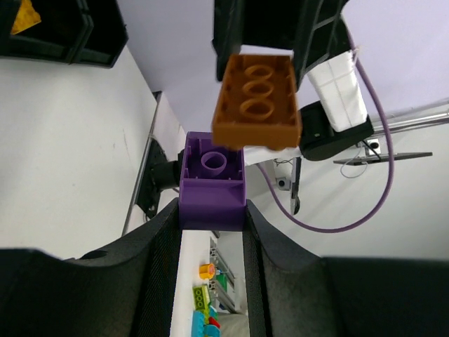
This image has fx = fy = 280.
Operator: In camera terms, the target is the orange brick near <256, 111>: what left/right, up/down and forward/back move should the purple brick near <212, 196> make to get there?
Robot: Right 1.8 centimetres / up 3.5 centimetres / back 2.1 centimetres
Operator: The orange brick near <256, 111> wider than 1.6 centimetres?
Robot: Yes
